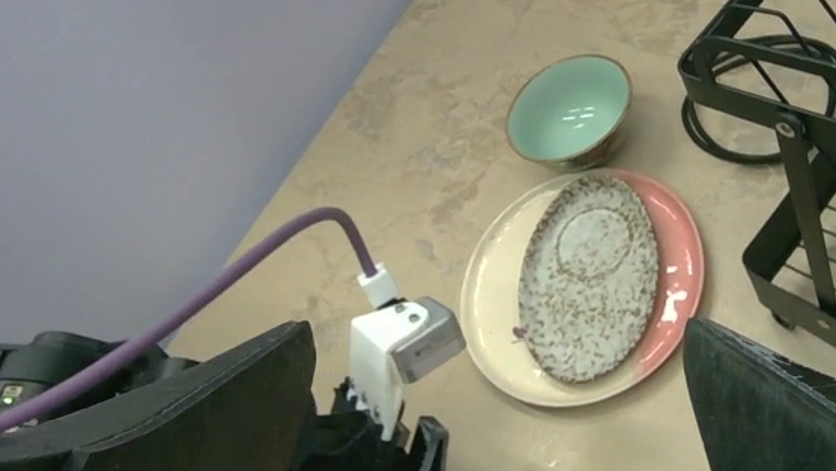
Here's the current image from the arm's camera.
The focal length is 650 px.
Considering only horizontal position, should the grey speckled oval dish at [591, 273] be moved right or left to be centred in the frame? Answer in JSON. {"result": "left"}
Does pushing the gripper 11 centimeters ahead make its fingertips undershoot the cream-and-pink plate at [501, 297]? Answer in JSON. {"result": true}
